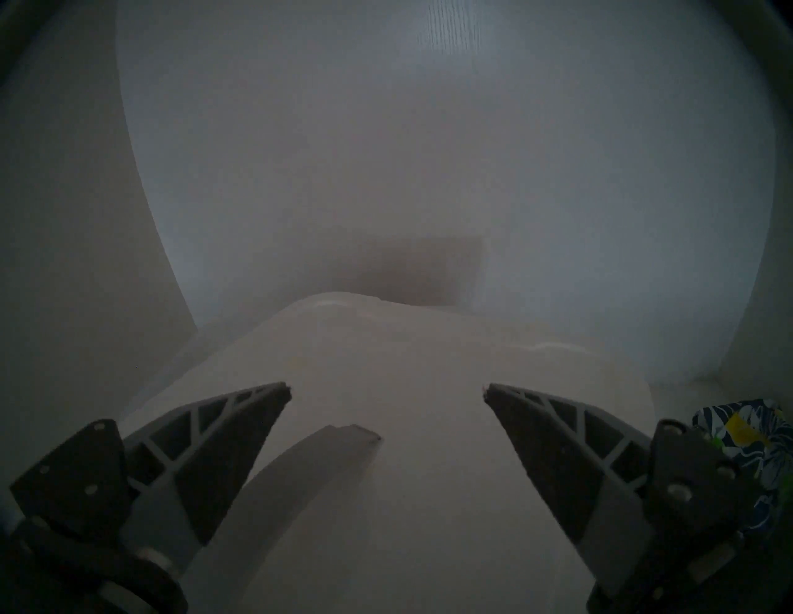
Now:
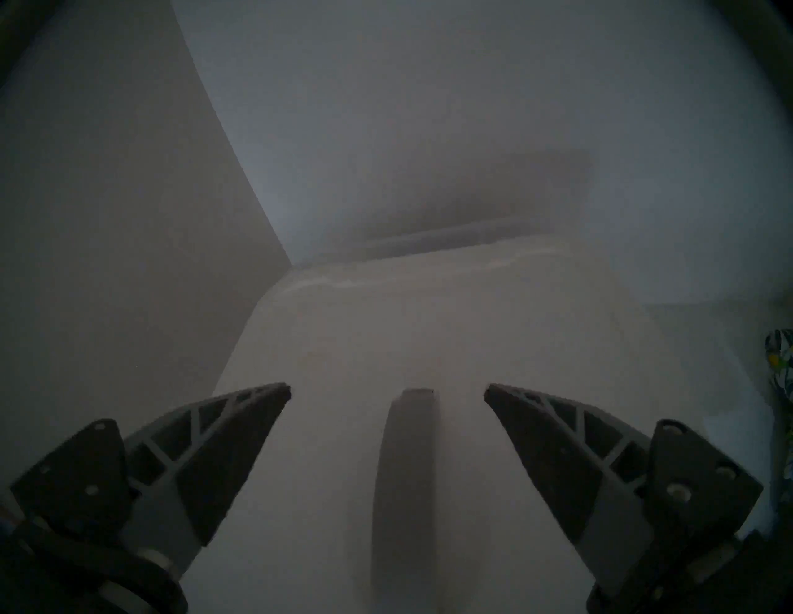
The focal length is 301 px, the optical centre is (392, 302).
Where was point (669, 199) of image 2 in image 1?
[564, 283]
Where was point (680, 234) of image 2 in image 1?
[579, 318]
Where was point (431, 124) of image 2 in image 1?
[329, 207]
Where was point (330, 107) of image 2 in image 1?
[238, 182]
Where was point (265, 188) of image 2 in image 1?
[175, 250]
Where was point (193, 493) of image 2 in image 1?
on the gripper
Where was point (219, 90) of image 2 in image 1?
[144, 153]
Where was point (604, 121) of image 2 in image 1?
[490, 210]
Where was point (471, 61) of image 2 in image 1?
[364, 151]
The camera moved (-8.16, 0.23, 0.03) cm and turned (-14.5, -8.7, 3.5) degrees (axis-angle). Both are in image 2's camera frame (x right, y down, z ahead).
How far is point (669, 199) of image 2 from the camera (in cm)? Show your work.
Same point in image 1: (564, 283)
Lens distortion: too large to triangulate
Estimated depth: about 33.0 cm
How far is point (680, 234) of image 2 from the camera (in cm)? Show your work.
Same point in image 1: (579, 318)
Lens distortion: too large to triangulate
Estimated depth: about 35.6 cm
